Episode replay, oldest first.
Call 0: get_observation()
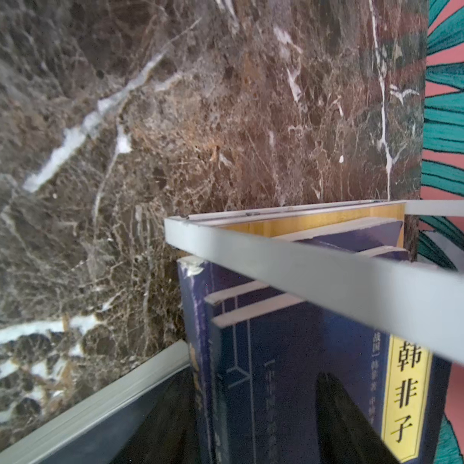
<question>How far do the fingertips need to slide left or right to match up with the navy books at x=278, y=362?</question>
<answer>1.1 cm to the right.</answer>
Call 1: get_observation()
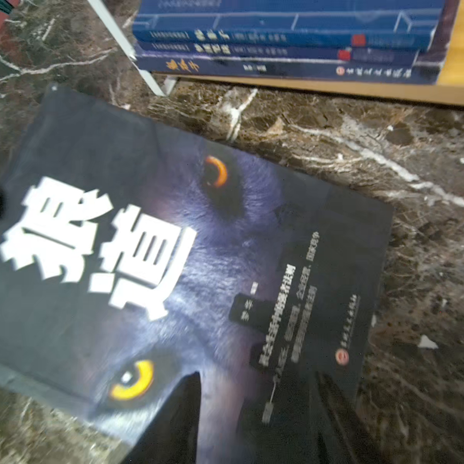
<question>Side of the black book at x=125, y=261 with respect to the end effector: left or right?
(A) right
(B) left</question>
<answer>B</answer>
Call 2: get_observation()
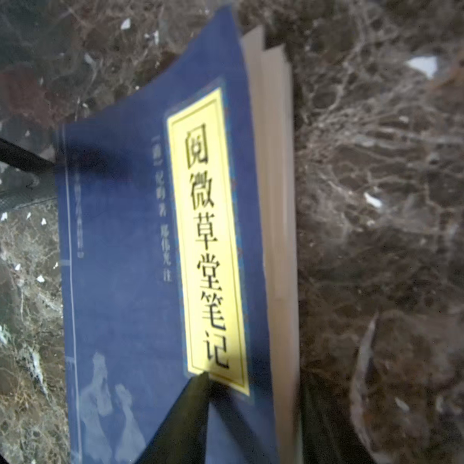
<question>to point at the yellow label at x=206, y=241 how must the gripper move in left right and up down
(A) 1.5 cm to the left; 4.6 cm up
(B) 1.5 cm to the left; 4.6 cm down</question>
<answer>A</answer>
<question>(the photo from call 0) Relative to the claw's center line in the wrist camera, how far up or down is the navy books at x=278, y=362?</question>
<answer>0.5 cm up.</answer>
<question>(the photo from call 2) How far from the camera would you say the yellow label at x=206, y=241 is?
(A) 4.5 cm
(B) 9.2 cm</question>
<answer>B</answer>
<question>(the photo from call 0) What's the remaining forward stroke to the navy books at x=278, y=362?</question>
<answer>0.7 cm.</answer>
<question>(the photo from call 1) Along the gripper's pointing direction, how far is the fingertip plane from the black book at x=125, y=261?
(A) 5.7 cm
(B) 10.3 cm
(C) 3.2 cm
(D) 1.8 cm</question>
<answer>A</answer>
